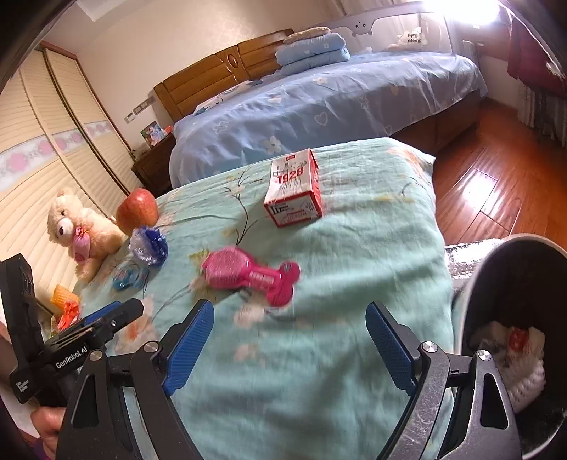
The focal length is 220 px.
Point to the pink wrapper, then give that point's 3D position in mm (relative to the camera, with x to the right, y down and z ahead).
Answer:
(252, 274), at (-29, 26, 176)

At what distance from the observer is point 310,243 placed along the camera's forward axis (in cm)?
18.1

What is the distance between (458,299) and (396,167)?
148mm

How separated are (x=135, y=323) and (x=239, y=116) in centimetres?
48.2

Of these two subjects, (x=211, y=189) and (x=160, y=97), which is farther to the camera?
(x=160, y=97)

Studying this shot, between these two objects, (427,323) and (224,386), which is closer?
(427,323)

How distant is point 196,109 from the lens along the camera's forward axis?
1.656 m

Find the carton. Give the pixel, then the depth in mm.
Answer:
(294, 189), 188 mm

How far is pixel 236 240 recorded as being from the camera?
22.6cm

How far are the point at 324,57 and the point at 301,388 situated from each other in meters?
1.763

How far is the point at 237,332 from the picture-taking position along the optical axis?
0.152m

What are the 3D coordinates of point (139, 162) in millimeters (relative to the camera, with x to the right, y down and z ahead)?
(-1451, -791, 1665)

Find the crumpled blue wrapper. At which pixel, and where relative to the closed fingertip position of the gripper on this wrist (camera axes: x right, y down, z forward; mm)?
(149, 244), offset (-178, -35, 110)

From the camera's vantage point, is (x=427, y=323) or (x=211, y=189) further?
(x=211, y=189)

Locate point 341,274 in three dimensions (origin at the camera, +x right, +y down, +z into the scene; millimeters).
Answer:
(38, 22, 151)

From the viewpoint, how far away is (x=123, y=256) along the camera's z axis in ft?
1.116

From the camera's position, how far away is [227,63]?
1.707 m

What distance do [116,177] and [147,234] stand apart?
65.89 inches

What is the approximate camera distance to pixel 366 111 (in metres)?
0.507

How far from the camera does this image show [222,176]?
1.172ft

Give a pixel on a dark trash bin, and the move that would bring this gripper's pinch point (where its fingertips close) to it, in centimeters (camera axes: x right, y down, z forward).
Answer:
(471, 301), offset (13.2, 0.6, -1.7)
